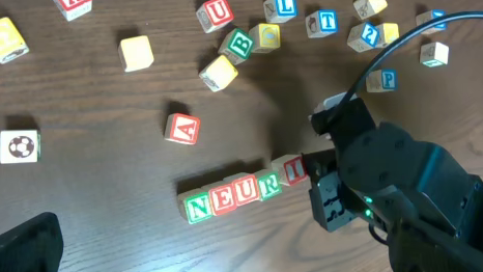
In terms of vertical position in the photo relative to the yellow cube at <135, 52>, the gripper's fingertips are further down.
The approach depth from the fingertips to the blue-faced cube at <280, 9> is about 0.380 metres.
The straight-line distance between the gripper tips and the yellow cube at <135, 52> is 0.302 metres.
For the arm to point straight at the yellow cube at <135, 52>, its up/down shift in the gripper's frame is 0.029 metres down.
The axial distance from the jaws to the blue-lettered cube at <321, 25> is 0.396 metres.
